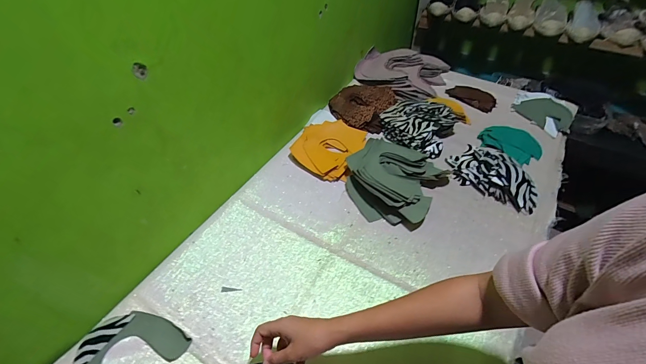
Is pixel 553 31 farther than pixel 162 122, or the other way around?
pixel 553 31

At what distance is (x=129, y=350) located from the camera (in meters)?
0.500

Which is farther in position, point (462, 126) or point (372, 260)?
point (462, 126)

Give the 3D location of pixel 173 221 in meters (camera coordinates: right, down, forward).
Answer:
(-0.287, 0.076, 0.609)

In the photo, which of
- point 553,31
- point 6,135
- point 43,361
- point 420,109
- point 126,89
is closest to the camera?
point 6,135

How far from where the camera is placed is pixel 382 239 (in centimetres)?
63.5

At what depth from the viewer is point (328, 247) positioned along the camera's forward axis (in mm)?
626

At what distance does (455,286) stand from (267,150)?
525 mm

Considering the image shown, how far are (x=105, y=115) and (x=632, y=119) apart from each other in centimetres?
138.2

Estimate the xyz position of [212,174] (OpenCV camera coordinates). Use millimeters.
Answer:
(-226, -16, 649)

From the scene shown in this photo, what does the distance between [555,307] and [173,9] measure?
0.569 meters

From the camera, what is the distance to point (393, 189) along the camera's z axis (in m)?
0.658

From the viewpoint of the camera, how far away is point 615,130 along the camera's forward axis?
973 millimetres

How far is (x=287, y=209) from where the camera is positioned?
690 mm

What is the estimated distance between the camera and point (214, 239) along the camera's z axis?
64.2 centimetres

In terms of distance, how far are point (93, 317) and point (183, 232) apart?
19.4 cm

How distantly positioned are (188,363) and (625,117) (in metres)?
1.352

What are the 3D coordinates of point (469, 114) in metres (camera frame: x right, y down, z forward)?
(0.400, -0.183, 0.869)

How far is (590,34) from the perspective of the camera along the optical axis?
88.5 cm

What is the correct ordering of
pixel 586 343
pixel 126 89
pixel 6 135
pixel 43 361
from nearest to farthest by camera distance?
pixel 586 343, pixel 6 135, pixel 126 89, pixel 43 361

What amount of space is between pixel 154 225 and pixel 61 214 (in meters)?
0.160

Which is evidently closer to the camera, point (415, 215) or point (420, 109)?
point (415, 215)

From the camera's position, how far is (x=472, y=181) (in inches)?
27.88
